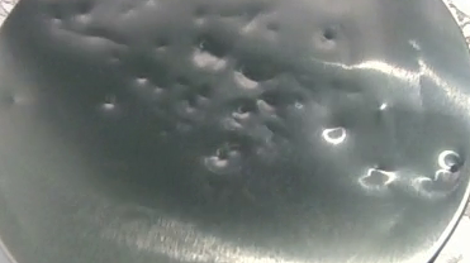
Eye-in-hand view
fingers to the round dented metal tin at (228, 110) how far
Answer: Approximately 7.9 cm.
